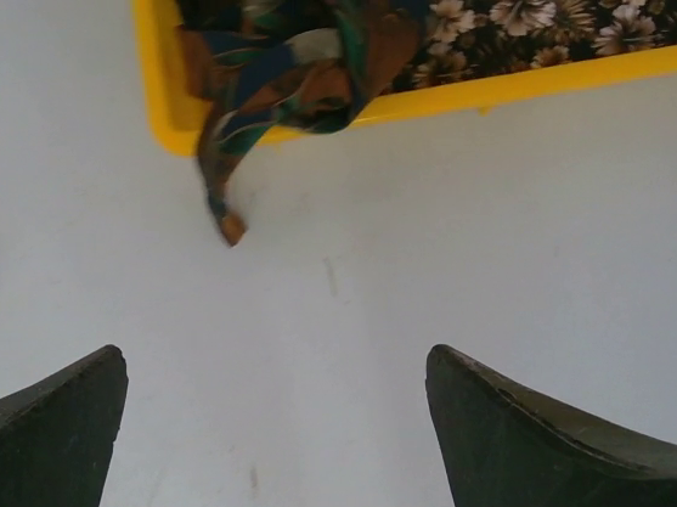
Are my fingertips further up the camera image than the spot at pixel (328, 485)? yes
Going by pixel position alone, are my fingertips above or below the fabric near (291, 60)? below
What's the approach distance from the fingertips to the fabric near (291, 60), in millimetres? 139 millimetres
